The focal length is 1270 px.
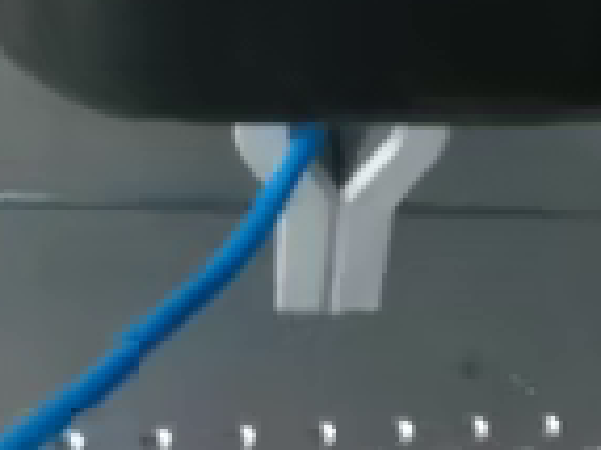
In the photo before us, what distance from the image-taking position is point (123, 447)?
0.916 feet

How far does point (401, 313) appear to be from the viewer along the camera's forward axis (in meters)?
0.330

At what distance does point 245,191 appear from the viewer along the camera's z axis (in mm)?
342

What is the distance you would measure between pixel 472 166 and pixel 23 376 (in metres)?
0.154

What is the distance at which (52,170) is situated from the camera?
32.7cm

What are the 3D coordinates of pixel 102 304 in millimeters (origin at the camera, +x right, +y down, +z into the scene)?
(-47, 19, 303)

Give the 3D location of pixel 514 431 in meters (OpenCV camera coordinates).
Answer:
(0.052, 0.050, 0.316)

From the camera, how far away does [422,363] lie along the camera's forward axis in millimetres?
321

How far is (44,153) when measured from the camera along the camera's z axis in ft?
1.081

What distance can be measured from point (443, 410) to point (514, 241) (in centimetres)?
6.6

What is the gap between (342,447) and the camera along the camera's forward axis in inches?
11.69

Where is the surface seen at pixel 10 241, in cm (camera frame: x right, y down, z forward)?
(-7.0, 0.4, 30.7)

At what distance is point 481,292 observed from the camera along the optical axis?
1.126 feet

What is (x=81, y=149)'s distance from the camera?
1.095 ft
